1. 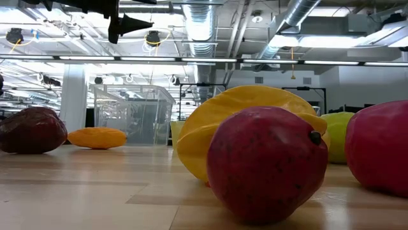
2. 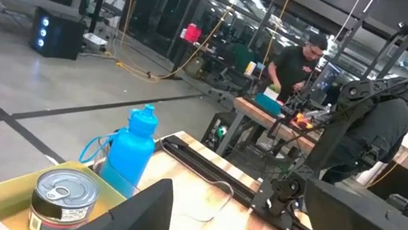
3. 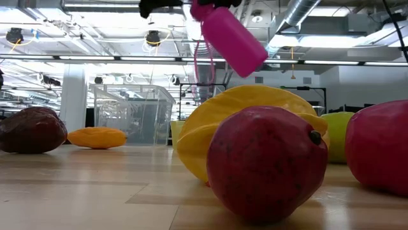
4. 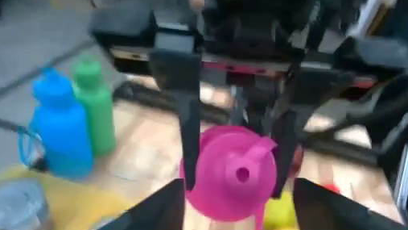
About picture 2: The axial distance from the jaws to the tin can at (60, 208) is 21 cm.
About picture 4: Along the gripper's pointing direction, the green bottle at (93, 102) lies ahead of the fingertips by 35 cm.
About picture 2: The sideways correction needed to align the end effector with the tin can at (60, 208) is 23 cm left.
